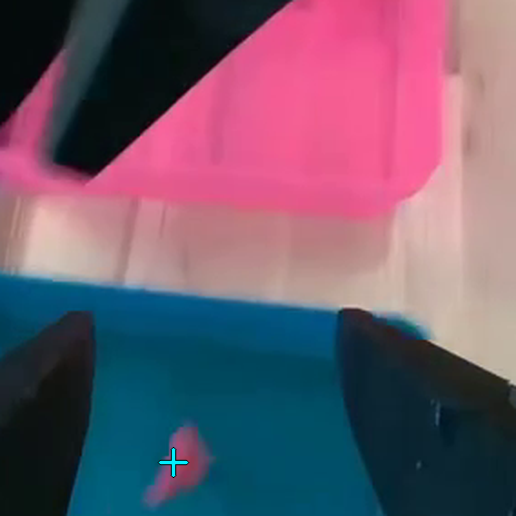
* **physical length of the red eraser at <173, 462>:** 4 cm
